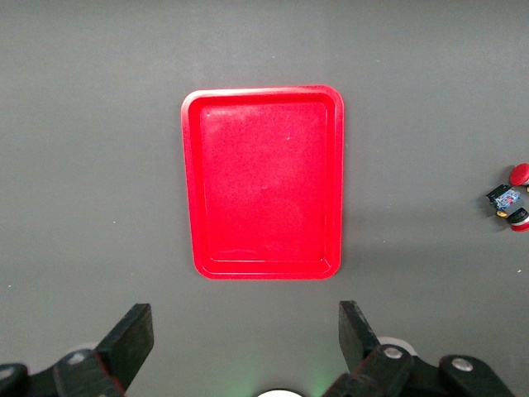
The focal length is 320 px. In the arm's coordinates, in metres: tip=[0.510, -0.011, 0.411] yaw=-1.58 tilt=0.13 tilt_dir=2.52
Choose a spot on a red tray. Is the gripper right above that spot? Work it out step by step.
Red tray: at (262, 181)
Where the gripper would land: (279, 191)
Gap right in the picture: about -0.030 m
Gap up in the picture: about 0.018 m
Picture right, in the arm's axes = (cos(yaw), sin(yaw)) = (cos(-1.58), sin(-1.58)) = (-0.009, -1.000)
Picture up, in the arm's axes = (-sin(yaw), cos(yaw)) = (1.000, -0.009)
Move = gap right * picture right + gap up * picture up = -0.030 * (-0.009, -1.000) + 0.018 * (1.000, -0.009) = (0.018, 0.030) m
Goal = tip + move = (0.510, -0.011) + (0.018, 0.030) = (0.528, 0.019) m
Distance to move = sqrt(0.018^2 + 0.030^2) = 0.035 m
Lined up (within 0.02 m)? 0.035 >= 0.02, so no
